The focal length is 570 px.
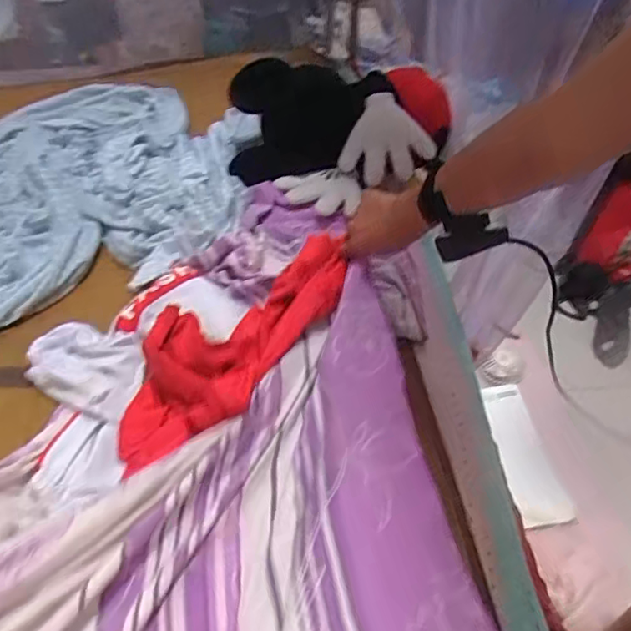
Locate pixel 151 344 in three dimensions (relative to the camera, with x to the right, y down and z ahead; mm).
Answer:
(-200, 35, 701)

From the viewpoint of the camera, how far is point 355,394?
67.4 cm

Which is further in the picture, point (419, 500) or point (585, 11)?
point (585, 11)

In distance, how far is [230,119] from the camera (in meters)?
1.095

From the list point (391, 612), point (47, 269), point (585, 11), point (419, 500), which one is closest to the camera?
point (391, 612)

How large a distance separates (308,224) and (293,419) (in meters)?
0.411

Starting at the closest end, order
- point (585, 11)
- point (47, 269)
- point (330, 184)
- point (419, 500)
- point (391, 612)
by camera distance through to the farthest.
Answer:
point (391, 612) → point (419, 500) → point (47, 269) → point (330, 184) → point (585, 11)

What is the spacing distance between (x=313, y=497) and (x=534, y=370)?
76.5 cm

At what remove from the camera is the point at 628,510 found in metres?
0.983

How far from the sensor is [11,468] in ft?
2.065

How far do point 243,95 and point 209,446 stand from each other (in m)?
0.612

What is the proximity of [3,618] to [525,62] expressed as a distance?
5.495 ft

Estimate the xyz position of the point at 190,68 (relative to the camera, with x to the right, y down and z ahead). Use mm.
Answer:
(-293, -581, 1349)

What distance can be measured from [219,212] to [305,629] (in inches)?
23.88

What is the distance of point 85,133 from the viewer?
108.9 cm

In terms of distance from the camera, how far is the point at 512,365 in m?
1.213

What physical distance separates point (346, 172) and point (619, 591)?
819 mm

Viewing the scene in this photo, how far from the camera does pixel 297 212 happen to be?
3.191 feet

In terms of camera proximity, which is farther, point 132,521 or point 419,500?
point 419,500

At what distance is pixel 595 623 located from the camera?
35.90 inches

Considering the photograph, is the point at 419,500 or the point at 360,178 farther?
the point at 360,178

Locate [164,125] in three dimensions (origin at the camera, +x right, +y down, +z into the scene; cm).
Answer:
(-28.8, -36.4, 110.0)

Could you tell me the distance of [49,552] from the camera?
0.540 m
